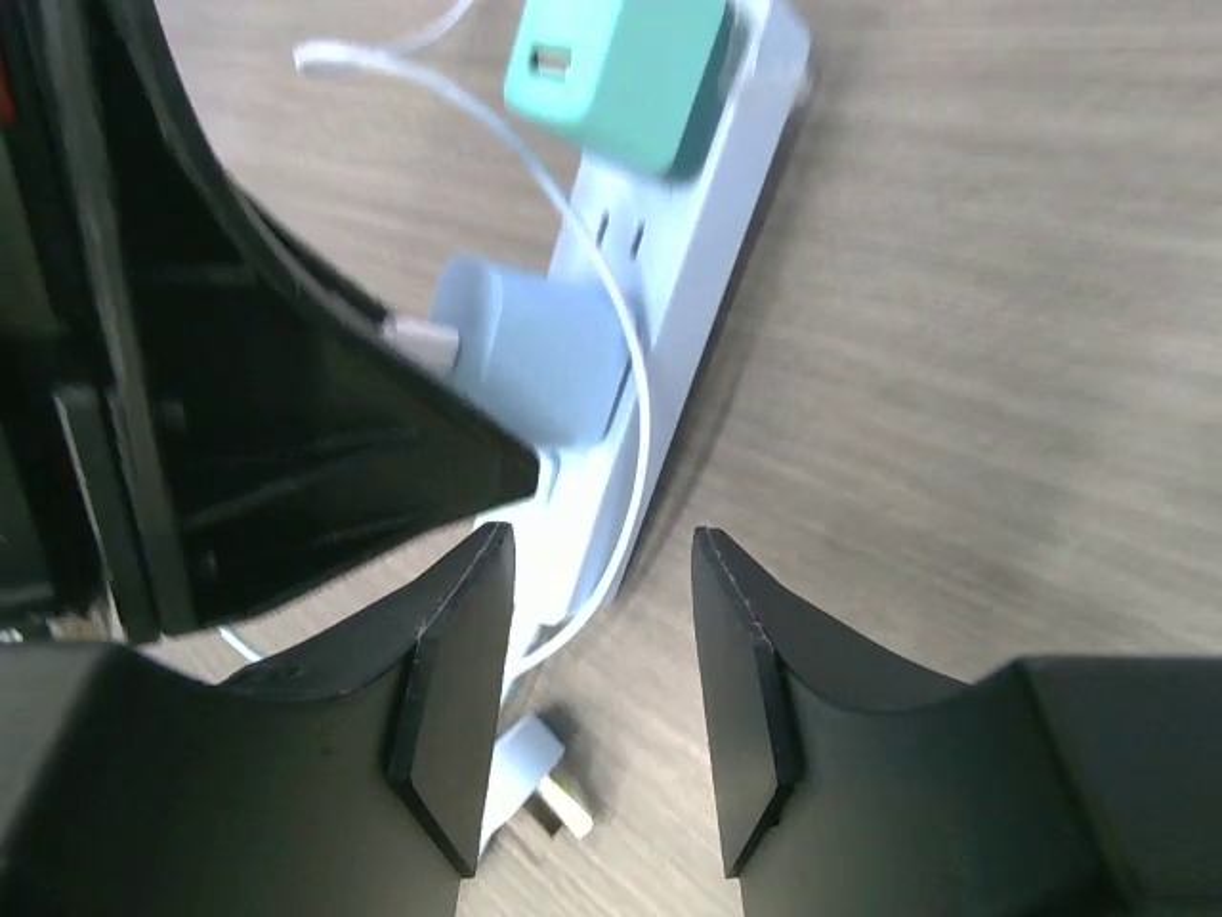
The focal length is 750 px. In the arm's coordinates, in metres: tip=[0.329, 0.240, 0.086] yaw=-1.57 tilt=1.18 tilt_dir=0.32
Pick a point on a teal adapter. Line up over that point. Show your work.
Teal adapter: at (617, 75)
Going straight down, the gripper lands at: (756, 565)
Offset right in the picture: about 0.015 m (measured in the arm's xy plane; from this camera angle, the point appears left of the landing spot)
Offset up in the picture: about 0.089 m
Picture right, in the arm's axes = (cos(yaw), sin(yaw)) = (cos(-1.57), sin(-1.57)) = (0.001, -1.000)
Picture up, in the arm's axes = (-sin(yaw), cos(yaw)) = (1.000, 0.001)
Move = offset right * picture right + offset up * picture up = 0.015 * (0.001, -1.000) + 0.089 * (1.000, 0.001) = (0.089, -0.015) m
Goal = tip + move = (0.329, 0.240) + (0.089, -0.015) = (0.418, 0.225) m
Distance to move = sqrt(0.089^2 + (-0.015)^2) = 0.090 m
Lined up before the move (within 0.02 m)? 0.090 >= 0.02, so no
